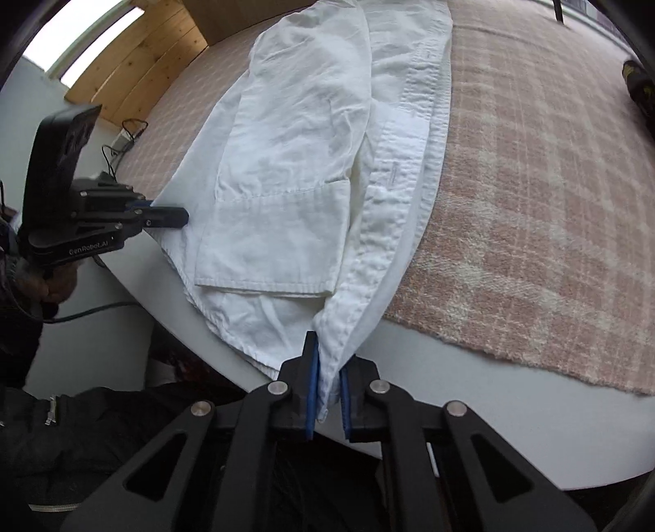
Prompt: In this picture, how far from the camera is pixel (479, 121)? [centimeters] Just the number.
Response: 11.9

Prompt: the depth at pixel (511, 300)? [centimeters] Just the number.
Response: 9.7

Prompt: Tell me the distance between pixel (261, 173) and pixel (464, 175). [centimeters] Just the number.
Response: 12.6

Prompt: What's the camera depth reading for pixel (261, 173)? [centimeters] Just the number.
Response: 15.3

